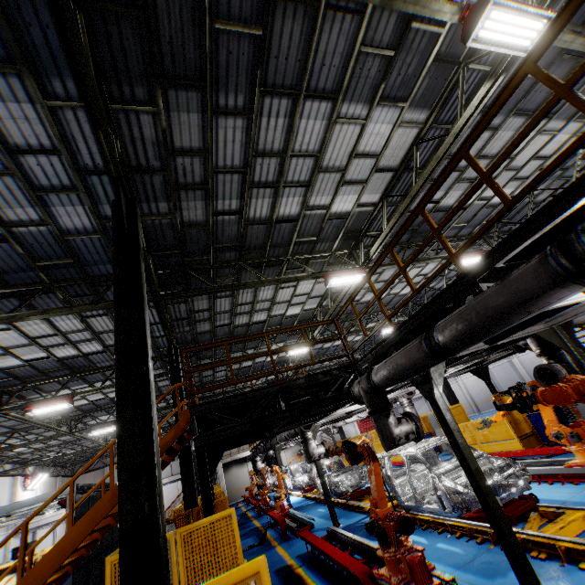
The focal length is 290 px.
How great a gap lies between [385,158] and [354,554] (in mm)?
10846

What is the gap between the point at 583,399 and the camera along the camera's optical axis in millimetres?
2467

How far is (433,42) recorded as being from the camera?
20.4ft

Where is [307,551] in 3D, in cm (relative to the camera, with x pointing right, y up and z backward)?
(43, -744, -840)

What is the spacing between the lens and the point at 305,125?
6.96m

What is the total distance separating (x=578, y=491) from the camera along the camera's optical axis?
22.5ft

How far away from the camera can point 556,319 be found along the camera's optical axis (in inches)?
263

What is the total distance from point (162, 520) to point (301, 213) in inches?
320

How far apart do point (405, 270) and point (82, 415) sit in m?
23.4

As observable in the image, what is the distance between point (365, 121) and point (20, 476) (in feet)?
123

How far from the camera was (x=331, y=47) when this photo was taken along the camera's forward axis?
572 cm

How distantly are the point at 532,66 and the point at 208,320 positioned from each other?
13.0 metres

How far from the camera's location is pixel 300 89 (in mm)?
6164

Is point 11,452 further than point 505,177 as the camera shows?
Yes

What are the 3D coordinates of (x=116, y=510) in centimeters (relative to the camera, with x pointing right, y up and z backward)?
(-467, -579, -777)

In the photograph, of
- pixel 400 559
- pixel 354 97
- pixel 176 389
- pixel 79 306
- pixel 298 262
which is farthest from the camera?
pixel 298 262

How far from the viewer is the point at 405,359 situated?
476 cm

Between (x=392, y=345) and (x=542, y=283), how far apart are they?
3.34m

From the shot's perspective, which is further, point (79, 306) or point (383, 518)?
point (79, 306)

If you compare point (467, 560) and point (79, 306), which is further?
point (79, 306)

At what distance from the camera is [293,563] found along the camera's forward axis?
28.2 ft

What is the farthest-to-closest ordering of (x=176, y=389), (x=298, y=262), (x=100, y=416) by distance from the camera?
(x=100, y=416), (x=298, y=262), (x=176, y=389)

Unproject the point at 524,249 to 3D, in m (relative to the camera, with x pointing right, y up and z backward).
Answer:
(3.27, 0.61, -4.12)
